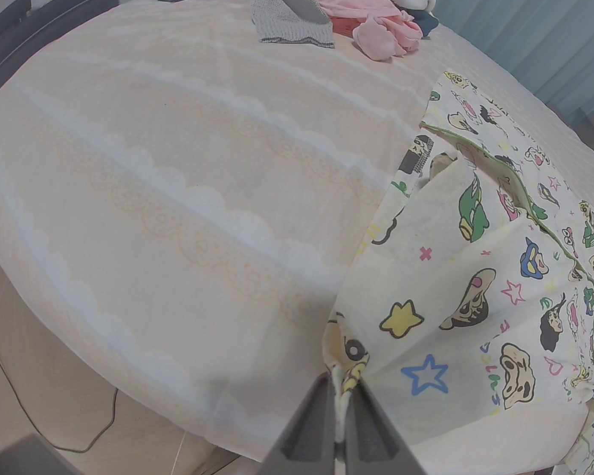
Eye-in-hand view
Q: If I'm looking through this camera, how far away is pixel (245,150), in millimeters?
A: It's 131 mm away.
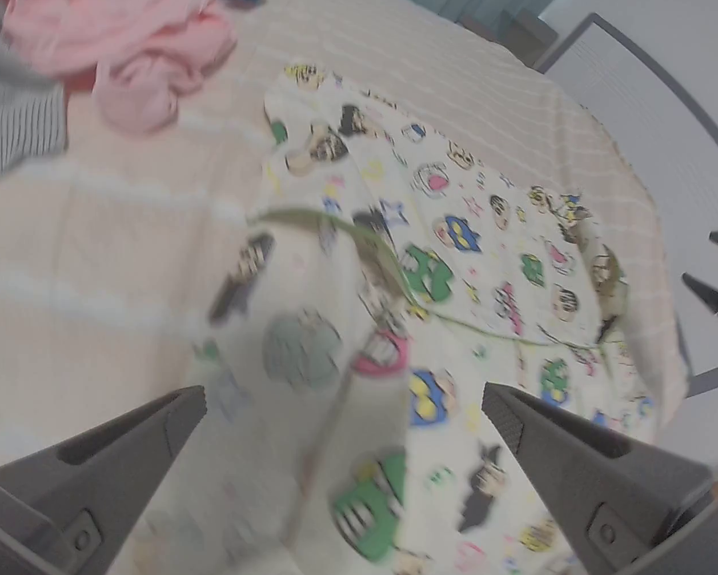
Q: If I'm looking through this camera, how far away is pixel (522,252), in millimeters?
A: It's 319 mm away.
